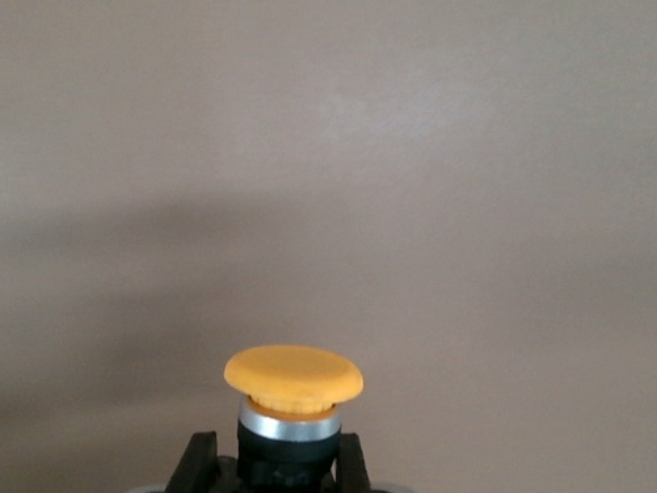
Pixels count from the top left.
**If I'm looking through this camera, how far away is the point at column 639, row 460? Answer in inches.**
16.6 inches

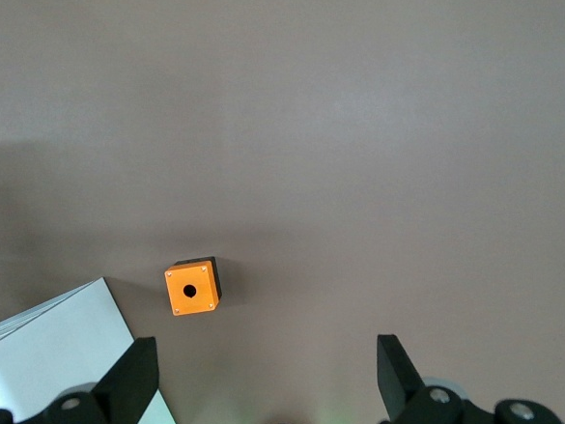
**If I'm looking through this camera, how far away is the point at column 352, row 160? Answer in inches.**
25.0 inches

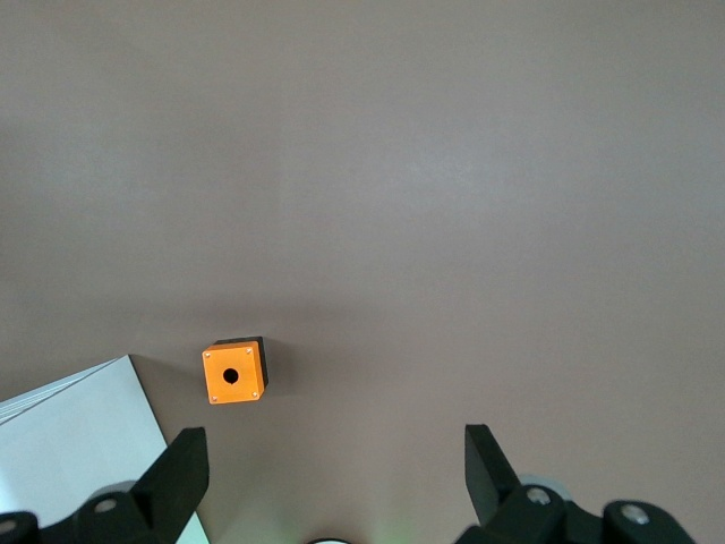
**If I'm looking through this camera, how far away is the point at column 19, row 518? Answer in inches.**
3.9 inches

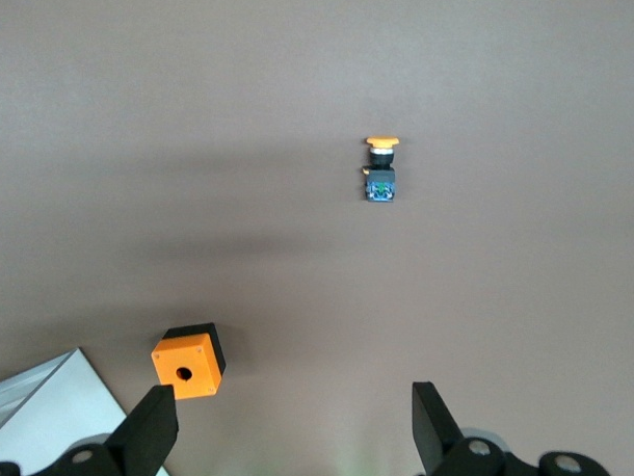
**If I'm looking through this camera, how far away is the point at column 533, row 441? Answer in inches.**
25.0 inches

